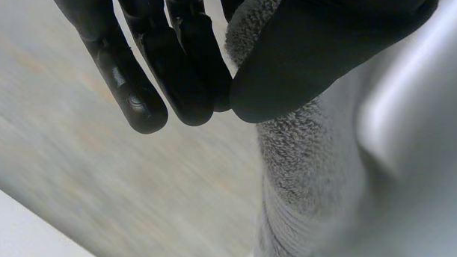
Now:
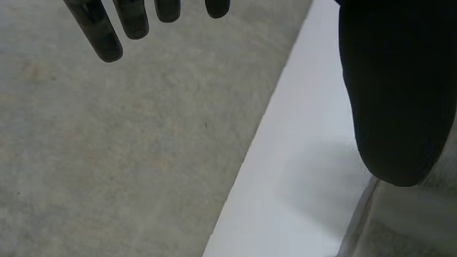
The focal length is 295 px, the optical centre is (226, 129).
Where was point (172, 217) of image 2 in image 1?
[219, 237]
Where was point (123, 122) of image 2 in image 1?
[199, 140]
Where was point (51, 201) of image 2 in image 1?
[123, 194]
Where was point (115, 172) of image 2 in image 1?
[181, 183]
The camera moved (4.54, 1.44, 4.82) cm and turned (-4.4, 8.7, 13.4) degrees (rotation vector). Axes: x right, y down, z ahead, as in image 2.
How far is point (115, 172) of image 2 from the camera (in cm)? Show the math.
Match in image 1: (181, 183)
Lens distortion: small
Without the rotation = (181, 183) rotated by (4.4, -8.7, -13.4) degrees = (147, 176)
Parallax in x = 147 − 115 = 32 px
Pixels from centre = 147 − 226 = -79 px
Depth = (focal length × move right − pixels from centre × move ahead) / parallax = (295 × 4.54 − (-79) × 4.82) / 32 = (1339.3 − (-380.78)) / 32 = 1720.08 / 32 = 53.8 cm
